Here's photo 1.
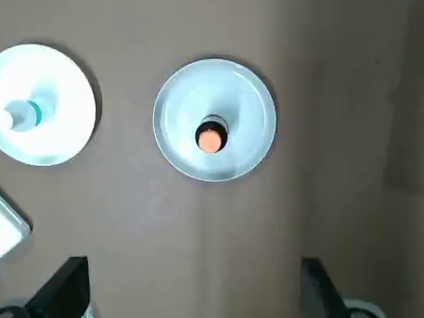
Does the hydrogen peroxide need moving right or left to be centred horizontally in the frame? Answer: right
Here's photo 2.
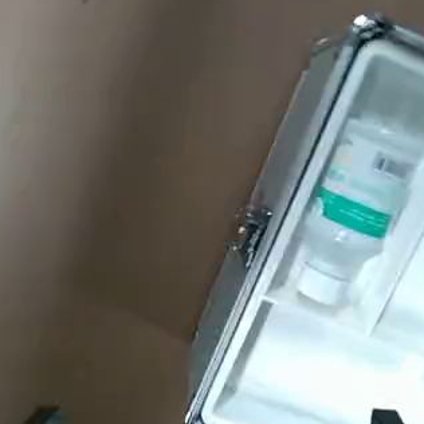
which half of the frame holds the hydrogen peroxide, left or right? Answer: right
